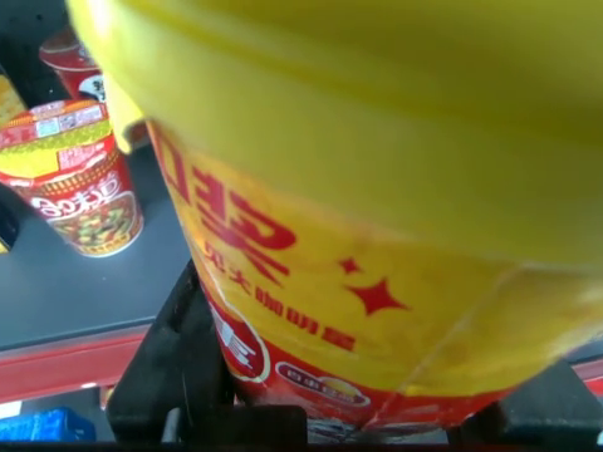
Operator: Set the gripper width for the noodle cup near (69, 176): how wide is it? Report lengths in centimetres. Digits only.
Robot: 6.9
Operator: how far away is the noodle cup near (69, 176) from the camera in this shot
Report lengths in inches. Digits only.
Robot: 10.5
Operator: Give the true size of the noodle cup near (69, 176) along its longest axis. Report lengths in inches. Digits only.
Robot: 4.8
